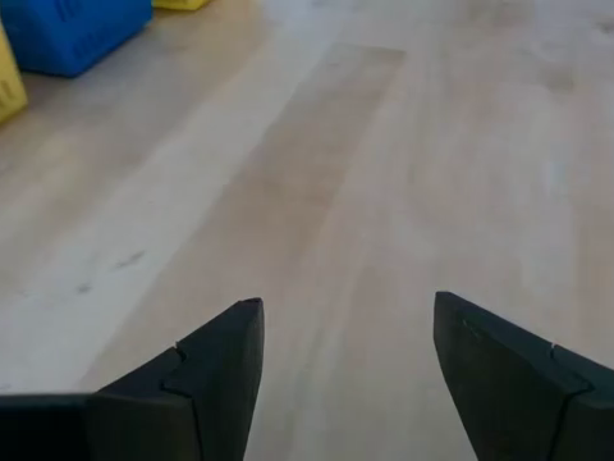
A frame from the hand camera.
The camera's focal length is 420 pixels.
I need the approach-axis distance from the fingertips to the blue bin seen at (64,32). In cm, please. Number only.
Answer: 16.3
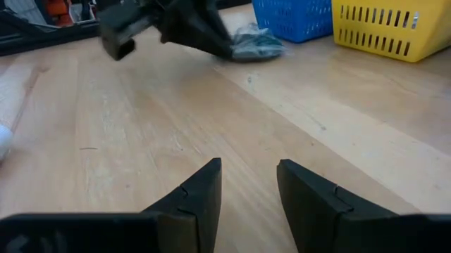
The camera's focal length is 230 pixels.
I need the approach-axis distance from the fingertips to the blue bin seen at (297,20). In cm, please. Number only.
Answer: 19.5
